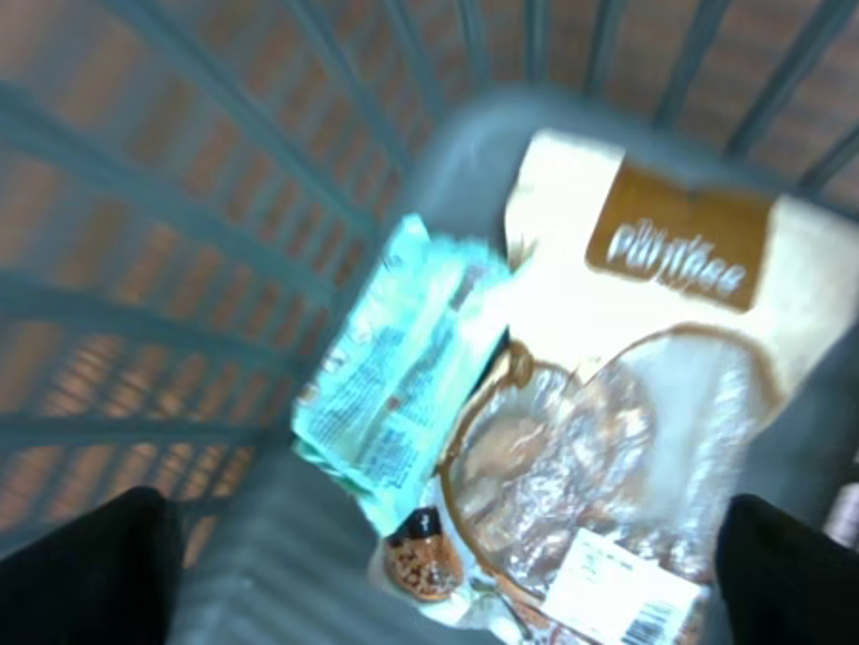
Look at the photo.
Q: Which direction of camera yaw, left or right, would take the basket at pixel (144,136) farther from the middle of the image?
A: right
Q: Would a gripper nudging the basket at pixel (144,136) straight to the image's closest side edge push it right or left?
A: left
